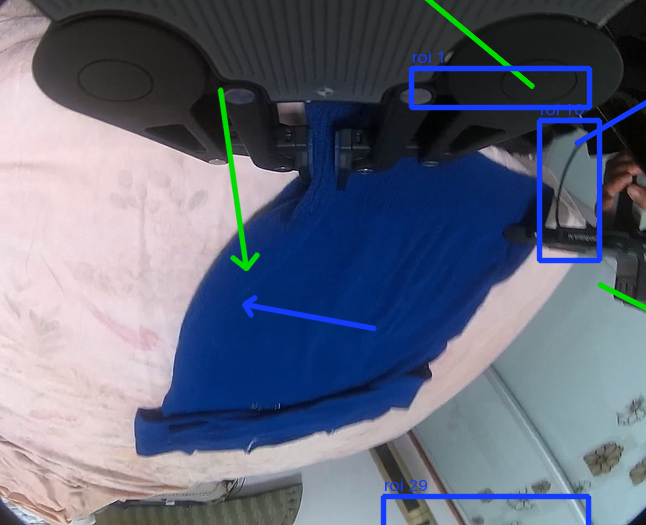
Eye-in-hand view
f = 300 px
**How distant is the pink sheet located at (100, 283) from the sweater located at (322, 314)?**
17.7 centimeters

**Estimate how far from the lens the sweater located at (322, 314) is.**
25.2 centimeters

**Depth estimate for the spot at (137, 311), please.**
18.4 centimeters

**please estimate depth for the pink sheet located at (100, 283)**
15.8 centimeters

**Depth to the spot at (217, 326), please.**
21.7 centimeters

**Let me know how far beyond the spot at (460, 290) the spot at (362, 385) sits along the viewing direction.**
8.5 centimeters

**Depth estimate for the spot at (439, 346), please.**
41.7 centimeters

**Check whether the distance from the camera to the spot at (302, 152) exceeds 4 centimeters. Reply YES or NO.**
YES

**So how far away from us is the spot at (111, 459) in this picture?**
33.4 centimeters

